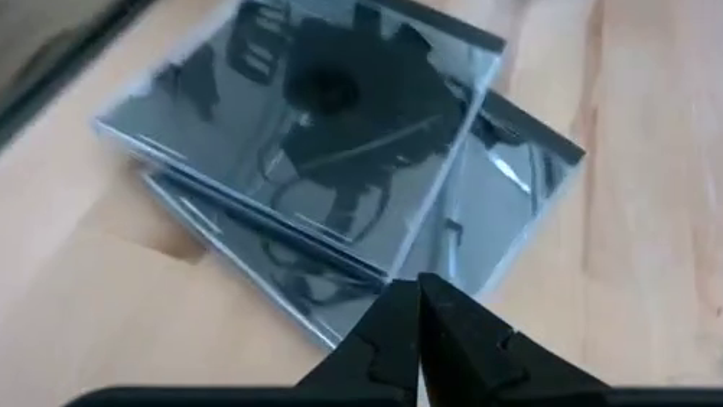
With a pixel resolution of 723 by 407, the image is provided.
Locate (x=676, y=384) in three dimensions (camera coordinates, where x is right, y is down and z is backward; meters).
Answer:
(0.117, 0.067, -0.169)

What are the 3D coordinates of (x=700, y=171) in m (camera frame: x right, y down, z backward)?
(0.172, -0.016, -0.232)

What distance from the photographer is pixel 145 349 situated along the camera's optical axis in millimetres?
152

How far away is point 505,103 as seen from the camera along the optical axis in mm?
231

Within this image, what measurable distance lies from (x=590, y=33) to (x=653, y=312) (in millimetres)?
180

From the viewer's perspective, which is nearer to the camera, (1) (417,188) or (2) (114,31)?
(1) (417,188)

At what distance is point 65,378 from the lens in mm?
144

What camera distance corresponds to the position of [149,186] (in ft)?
0.60

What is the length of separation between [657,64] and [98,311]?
31.5 cm

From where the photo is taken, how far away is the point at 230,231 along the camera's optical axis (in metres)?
0.17

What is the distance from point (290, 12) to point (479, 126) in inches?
4.24

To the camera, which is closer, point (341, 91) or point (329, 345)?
point (329, 345)

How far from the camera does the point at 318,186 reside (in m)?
0.18

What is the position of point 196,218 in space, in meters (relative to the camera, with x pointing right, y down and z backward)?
(-0.061, 0.006, -0.174)

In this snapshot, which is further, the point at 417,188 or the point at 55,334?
the point at 417,188

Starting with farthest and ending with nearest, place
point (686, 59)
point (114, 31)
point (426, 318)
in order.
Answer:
point (686, 59), point (114, 31), point (426, 318)

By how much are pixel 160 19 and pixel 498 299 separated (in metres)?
0.21

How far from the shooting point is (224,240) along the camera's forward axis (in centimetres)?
17.1

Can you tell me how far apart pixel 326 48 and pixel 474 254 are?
11.7 centimetres

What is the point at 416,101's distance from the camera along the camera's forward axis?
21.1 centimetres

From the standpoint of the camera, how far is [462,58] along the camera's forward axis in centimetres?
22.8

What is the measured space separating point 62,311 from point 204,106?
0.09 metres

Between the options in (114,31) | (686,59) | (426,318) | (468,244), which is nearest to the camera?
(426,318)
